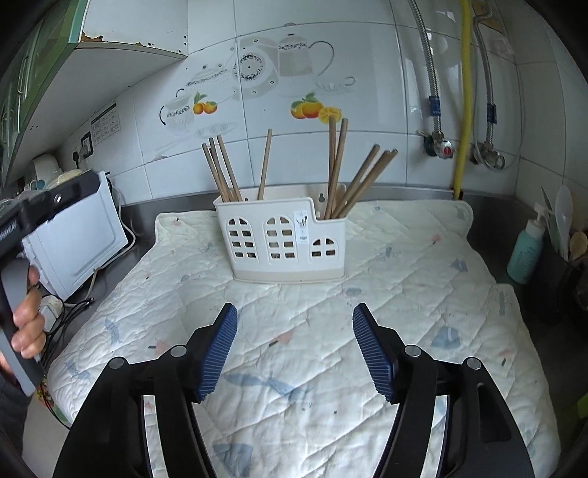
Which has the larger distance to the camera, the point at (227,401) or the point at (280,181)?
point at (280,181)
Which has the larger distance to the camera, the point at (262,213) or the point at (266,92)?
point at (266,92)
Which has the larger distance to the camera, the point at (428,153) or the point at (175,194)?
point at (175,194)
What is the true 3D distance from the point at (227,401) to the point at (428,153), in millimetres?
528
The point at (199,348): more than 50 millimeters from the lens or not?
Yep.
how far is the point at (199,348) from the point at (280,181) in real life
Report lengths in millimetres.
440
